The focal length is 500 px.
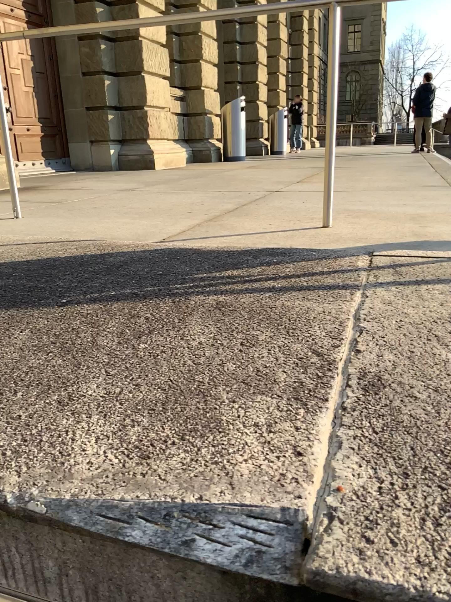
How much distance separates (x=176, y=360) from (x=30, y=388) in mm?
246

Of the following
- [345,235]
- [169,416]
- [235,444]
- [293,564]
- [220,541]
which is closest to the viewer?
[293,564]

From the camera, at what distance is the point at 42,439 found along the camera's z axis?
0.68 metres

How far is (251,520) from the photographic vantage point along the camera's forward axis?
1.78 feet

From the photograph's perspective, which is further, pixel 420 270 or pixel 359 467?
pixel 420 270

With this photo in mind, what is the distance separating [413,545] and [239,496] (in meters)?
0.19

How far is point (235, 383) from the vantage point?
2.64ft

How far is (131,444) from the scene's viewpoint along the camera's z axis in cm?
66

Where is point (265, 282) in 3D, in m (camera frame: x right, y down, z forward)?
(0.11, -0.03, 1.34)

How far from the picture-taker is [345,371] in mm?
827

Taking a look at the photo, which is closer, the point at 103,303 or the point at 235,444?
the point at 235,444

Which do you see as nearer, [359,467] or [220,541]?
[220,541]

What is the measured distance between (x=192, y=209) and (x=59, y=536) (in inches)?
106

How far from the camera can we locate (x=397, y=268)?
1.47 meters

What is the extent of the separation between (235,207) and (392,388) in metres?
2.70

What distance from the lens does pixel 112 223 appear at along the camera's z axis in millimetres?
2646

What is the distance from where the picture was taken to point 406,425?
676 mm

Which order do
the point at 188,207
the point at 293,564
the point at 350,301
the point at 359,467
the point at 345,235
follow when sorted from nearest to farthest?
the point at 293,564 → the point at 359,467 → the point at 350,301 → the point at 345,235 → the point at 188,207

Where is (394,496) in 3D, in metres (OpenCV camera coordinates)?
(0.19, 0.22, 0.55)

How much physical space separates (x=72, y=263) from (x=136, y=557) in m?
1.08

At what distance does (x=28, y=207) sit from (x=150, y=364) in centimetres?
294

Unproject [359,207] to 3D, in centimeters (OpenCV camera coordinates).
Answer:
(81, -53, 301)

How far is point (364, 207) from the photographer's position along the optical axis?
3.00 m
